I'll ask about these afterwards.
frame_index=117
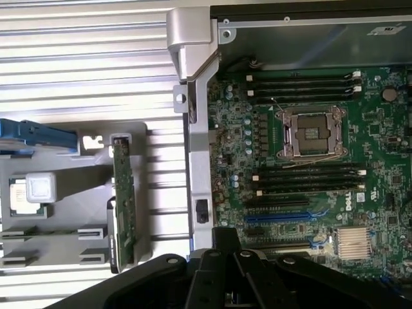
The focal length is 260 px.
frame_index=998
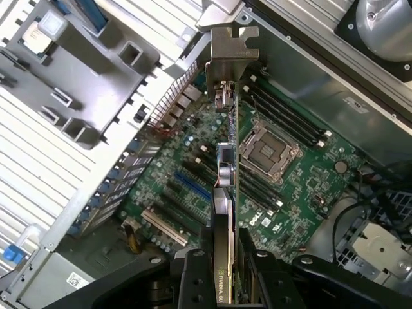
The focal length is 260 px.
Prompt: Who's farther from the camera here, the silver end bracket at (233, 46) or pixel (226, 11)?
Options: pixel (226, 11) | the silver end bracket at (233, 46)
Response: pixel (226, 11)

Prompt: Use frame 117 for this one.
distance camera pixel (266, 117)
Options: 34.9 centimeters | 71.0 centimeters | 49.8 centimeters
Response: 34.9 centimeters

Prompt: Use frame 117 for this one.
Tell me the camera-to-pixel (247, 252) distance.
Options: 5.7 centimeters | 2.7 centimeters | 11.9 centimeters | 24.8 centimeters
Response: 11.9 centimeters

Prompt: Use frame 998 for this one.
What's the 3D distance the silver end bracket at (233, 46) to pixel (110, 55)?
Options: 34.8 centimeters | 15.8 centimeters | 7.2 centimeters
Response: 34.8 centimeters

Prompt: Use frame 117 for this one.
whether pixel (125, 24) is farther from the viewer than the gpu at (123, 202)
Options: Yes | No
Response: Yes

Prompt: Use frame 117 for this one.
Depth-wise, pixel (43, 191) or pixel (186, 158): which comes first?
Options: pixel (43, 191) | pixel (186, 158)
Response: pixel (43, 191)

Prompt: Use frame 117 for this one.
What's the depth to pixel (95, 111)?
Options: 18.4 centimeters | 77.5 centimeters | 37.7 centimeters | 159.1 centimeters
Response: 37.7 centimeters

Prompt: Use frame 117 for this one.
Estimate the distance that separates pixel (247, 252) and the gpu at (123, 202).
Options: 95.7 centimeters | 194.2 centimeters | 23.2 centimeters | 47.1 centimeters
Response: 23.2 centimeters

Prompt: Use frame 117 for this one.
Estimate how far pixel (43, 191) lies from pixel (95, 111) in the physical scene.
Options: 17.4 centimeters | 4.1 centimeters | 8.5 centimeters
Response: 17.4 centimeters

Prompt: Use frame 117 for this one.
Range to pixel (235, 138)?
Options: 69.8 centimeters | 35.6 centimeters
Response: 35.6 centimeters

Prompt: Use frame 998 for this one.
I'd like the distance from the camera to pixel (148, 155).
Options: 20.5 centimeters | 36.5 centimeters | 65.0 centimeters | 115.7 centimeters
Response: 36.5 centimeters

